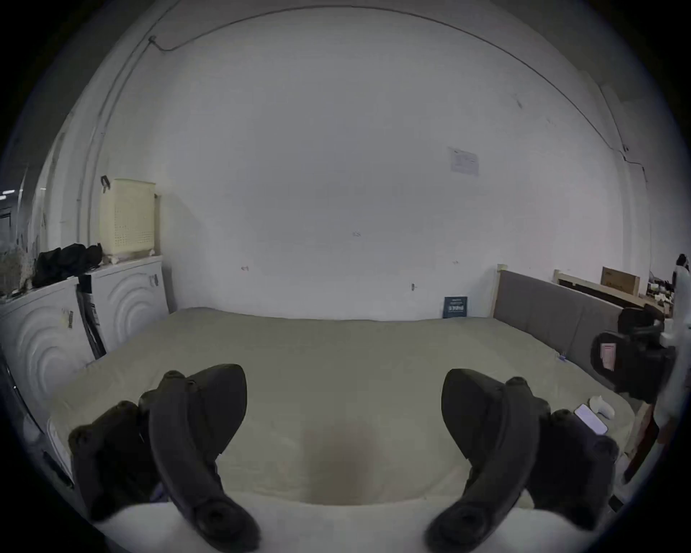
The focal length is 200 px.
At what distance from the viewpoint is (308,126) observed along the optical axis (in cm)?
94.4

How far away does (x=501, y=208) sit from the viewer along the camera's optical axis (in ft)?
3.47

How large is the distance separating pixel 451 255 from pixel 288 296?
0.97 m

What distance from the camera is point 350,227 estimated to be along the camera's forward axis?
1067 mm

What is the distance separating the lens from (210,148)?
0.94m

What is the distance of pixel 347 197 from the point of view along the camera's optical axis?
1.04 meters

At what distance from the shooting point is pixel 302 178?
3.309 feet

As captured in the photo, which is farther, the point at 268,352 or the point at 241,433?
the point at 268,352

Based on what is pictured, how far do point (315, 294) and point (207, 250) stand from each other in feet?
2.41

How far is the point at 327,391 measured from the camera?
53.5cm

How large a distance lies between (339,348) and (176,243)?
1.25 meters

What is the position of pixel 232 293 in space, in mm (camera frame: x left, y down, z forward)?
(683, 99, 1114)

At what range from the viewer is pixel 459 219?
1.07 meters

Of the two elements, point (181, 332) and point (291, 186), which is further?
point (291, 186)

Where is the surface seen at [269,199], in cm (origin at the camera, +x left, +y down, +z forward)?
(41.9, -42.2, 102.5)

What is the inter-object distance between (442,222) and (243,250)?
115.9cm

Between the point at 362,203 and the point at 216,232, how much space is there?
864mm

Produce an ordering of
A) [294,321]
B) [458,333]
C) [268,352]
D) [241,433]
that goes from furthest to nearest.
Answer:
[294,321], [458,333], [268,352], [241,433]

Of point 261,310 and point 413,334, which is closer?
point 413,334

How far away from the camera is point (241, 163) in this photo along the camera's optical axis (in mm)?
975

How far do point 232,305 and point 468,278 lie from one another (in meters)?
1.48

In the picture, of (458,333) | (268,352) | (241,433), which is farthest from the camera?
(458,333)

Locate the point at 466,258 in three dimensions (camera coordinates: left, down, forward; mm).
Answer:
(-745, -109, 1114)
